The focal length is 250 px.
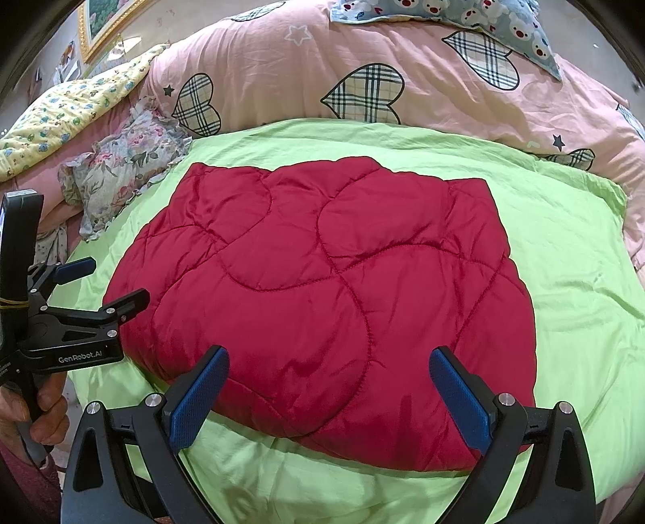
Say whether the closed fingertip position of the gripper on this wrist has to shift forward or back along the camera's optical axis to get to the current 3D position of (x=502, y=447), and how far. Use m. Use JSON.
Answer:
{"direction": "back", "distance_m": 0.087}

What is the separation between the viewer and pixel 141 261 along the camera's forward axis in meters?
0.24

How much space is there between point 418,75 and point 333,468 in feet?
2.14

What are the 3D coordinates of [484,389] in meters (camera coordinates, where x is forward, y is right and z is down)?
(0.068, 0.056, 0.041)

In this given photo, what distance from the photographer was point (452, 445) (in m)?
0.12

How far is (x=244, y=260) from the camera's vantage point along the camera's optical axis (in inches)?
8.22

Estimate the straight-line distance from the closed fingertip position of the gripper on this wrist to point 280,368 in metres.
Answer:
0.05

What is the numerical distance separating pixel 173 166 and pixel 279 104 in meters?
0.35

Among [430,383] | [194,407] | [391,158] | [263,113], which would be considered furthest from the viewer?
[263,113]

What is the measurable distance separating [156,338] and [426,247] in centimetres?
25.5

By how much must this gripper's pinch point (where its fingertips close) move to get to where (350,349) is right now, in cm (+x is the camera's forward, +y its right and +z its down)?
(2.3, 1.4, 1.1)

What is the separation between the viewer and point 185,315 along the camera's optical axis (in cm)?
18.7

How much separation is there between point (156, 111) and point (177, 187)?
1.771 ft

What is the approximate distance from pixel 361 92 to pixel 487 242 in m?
0.45

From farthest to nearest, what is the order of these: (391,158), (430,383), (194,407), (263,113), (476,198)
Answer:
(263,113)
(391,158)
(476,198)
(430,383)
(194,407)

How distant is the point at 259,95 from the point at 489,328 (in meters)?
0.64

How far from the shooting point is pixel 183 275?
218mm

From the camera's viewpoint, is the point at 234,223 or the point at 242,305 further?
the point at 234,223

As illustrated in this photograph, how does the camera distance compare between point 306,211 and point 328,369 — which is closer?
point 328,369

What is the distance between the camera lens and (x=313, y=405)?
5.59 inches

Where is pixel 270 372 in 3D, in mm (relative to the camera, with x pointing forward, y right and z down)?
(153, -37, 65)

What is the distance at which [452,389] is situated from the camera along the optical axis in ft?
0.27

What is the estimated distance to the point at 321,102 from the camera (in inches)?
18.61

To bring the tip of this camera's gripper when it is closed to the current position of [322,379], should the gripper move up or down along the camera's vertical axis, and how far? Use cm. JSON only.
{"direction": "down", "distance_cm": 2.9}

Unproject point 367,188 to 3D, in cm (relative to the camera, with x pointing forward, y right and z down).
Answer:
(24.4, 4.2, -8.9)

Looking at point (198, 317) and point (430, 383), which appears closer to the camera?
point (430, 383)

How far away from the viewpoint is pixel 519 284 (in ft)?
0.53
